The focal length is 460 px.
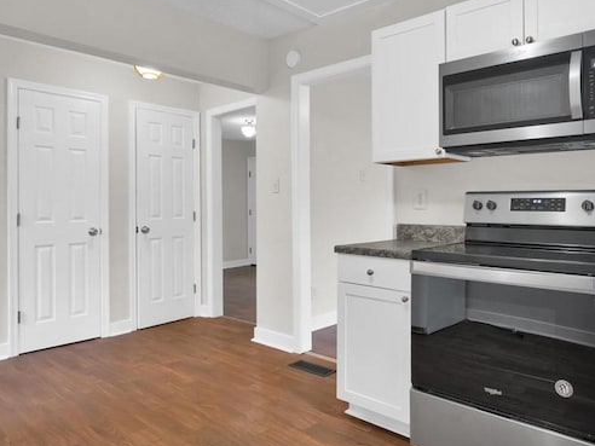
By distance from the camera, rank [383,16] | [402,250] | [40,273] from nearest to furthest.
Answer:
1. [402,250]
2. [383,16]
3. [40,273]

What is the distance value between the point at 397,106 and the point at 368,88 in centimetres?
215

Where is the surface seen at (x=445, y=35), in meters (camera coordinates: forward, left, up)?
(2.24, -0.75, 0.94)

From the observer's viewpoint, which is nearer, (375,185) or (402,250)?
(402,250)

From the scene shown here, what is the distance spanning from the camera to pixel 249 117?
6473mm

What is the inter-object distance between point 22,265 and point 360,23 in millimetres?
3160

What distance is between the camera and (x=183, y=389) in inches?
117

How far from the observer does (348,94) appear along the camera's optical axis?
14.6ft

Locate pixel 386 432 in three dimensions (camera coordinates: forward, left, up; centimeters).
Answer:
(233, -46, -107)

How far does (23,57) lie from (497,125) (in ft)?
11.8

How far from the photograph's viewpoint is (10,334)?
3695 mm

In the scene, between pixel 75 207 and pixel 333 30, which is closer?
pixel 333 30

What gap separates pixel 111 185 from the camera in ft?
13.9

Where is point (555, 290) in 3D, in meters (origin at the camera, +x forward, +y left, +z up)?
(1.66, -0.97, -0.25)

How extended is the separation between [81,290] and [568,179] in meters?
3.79

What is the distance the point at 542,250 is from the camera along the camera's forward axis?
6.63 ft

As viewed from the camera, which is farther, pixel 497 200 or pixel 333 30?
pixel 333 30

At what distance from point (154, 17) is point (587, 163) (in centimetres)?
271

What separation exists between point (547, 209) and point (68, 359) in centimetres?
348

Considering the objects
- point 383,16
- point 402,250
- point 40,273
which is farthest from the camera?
point 40,273

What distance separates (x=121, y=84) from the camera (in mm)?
4289

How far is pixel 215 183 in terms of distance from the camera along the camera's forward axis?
4.81 meters

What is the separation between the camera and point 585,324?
1598 mm
